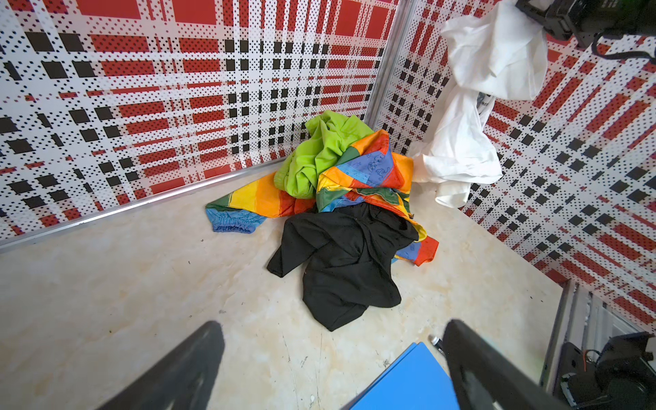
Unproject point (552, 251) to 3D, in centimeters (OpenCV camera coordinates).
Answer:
(58.2, 11.9, 60.2)

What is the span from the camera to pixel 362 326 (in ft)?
1.347

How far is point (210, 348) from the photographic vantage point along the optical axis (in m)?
0.087

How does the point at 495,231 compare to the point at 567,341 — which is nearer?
the point at 567,341

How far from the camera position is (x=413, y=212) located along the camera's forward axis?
64.9 cm

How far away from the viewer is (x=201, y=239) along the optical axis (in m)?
0.458

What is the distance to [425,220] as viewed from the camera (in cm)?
64.1

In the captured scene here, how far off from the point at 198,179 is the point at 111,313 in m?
0.329

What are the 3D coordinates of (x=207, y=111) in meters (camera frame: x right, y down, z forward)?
(-0.275, -0.189, 0.511)

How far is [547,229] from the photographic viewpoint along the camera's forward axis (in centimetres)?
59.4

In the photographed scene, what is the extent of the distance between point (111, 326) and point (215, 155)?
38.1 cm

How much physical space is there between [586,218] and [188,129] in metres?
0.930

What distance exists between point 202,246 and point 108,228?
6.94 inches

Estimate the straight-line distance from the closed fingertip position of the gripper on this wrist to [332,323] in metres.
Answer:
0.330

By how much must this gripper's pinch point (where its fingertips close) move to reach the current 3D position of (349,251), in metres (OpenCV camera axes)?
(0.036, 0.034, 0.334)

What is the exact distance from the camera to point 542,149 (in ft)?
1.799

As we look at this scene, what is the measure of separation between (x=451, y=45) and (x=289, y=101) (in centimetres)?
40.2

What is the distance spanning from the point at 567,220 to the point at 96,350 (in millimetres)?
944

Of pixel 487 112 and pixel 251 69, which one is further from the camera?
pixel 251 69

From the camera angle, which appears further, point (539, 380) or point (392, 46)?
point (392, 46)

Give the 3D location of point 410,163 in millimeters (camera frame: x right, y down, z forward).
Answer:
(180, -83, 518)

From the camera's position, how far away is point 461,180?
46.3 centimetres

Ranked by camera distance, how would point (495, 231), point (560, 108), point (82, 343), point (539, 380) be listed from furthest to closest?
point (495, 231)
point (560, 108)
point (539, 380)
point (82, 343)

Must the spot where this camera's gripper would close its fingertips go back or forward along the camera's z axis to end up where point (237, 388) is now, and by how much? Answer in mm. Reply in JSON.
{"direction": "forward", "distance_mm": 225}

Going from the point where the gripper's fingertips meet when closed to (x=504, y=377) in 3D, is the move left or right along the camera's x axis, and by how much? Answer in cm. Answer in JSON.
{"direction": "right", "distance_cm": 4.8}

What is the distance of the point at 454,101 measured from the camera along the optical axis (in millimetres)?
437

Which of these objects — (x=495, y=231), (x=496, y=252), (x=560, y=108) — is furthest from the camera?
(x=495, y=231)
